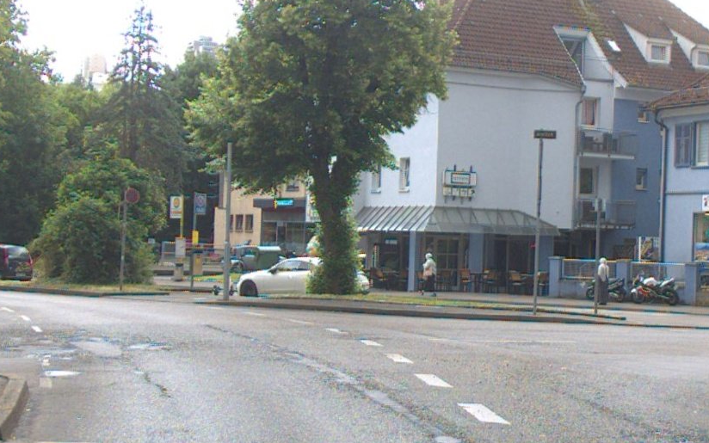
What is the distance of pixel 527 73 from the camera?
57474 millimetres

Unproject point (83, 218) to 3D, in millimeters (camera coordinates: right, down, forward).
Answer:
(-8356, -85, 43566)

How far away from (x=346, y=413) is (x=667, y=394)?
4579 millimetres

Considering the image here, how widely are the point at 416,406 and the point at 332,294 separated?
25.5m

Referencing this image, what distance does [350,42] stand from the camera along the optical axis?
35982 millimetres

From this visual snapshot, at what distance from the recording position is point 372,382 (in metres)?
15.4

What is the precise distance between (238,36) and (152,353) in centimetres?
2218

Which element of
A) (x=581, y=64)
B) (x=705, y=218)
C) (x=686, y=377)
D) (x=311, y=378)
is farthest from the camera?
(x=581, y=64)

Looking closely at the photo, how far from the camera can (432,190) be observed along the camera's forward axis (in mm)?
56858

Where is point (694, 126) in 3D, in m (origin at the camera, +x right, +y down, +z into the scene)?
(13.13, -3.52, 53.00)

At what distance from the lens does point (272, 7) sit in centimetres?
3841

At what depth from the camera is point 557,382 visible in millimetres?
16185

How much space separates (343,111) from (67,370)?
2224cm

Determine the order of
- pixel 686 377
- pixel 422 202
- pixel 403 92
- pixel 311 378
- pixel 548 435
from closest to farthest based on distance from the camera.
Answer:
1. pixel 548 435
2. pixel 311 378
3. pixel 686 377
4. pixel 403 92
5. pixel 422 202

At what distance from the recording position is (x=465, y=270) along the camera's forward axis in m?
55.0

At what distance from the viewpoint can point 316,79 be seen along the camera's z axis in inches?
1579

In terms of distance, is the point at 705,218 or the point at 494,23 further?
the point at 494,23

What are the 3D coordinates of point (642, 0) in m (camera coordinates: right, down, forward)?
(13.73, -10.04, 65.75)

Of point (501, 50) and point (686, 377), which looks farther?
point (501, 50)

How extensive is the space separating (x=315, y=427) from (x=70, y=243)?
32.7 meters

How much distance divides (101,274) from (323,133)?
34.5 ft

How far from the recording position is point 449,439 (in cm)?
1084

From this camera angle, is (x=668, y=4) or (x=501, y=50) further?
(x=668, y=4)
